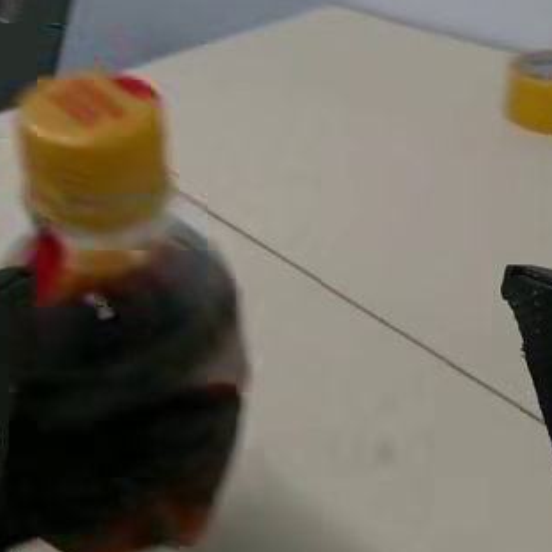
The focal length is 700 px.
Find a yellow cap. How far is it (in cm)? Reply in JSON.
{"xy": [91, 125], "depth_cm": 12.0}
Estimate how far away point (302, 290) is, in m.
0.357
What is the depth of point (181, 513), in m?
0.183
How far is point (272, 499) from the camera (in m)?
0.258
